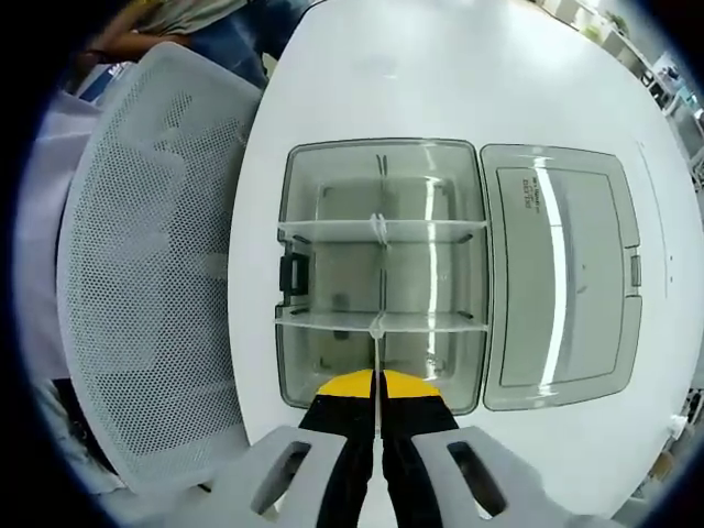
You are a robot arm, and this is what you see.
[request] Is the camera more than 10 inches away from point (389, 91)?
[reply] no
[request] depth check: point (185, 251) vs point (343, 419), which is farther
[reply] point (185, 251)
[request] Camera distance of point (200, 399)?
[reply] 6.0 inches
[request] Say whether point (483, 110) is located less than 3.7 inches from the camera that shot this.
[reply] no
